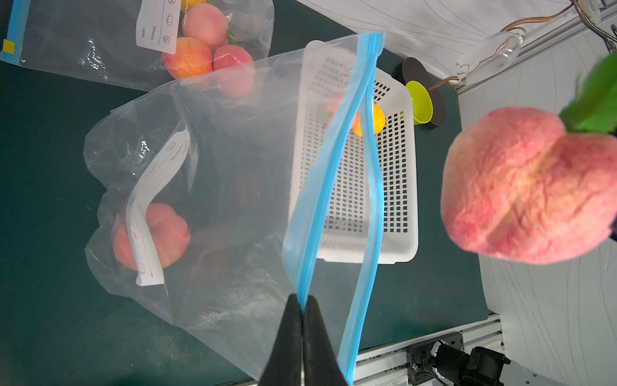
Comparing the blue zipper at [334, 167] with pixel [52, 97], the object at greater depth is pixel [52, 97].
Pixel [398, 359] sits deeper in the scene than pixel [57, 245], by 205 mm.
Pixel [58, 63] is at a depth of 291 mm.
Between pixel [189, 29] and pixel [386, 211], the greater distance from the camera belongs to pixel [386, 211].
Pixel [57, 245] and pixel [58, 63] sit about 227 mm from each other.
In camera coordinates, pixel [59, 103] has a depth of 288 mm.
